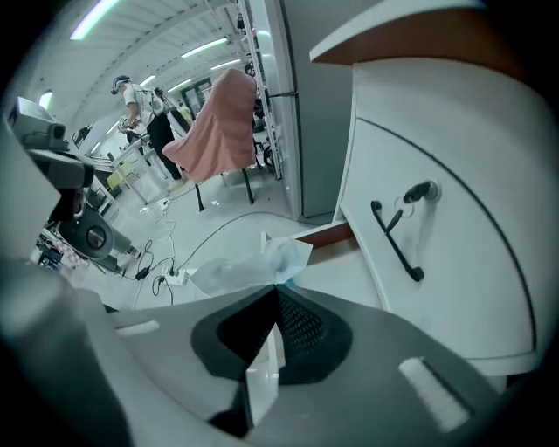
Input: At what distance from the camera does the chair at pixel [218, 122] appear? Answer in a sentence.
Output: The distance between the lens and the chair at pixel [218, 122] is 60.8 centimeters.
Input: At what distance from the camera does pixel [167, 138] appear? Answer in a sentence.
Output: The distance between the lens and pixel [167, 138] is 110.6 centimeters.
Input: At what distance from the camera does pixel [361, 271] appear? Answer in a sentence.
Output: The distance between the lens and pixel [361, 271] is 33.5 centimeters.
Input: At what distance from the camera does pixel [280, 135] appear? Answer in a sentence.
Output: The distance between the lens and pixel [280, 135] is 60.0 centimeters.
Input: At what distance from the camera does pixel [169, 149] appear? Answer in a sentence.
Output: The distance between the lens and pixel [169, 149] is 68.4 centimeters.
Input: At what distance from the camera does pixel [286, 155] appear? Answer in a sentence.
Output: The distance between the lens and pixel [286, 155] is 59.6 centimeters.
